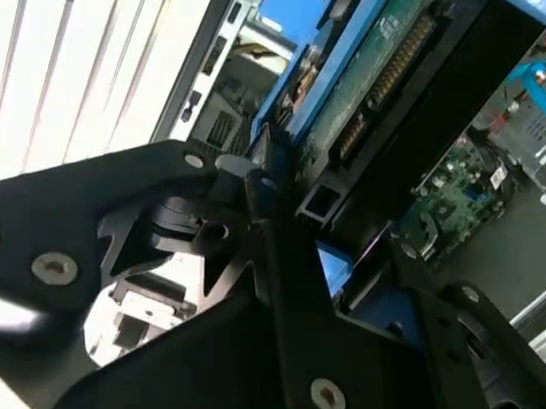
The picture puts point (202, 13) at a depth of 0.257 meters.
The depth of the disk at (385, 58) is 0.102 meters.
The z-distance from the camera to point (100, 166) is 0.092 meters.
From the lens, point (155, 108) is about 0.291 meters away.
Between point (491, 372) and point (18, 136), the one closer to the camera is point (491, 372).
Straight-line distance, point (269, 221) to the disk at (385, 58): 0.046 meters.
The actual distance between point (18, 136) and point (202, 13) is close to 0.346 meters.
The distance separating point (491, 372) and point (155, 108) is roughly 0.247 meters.
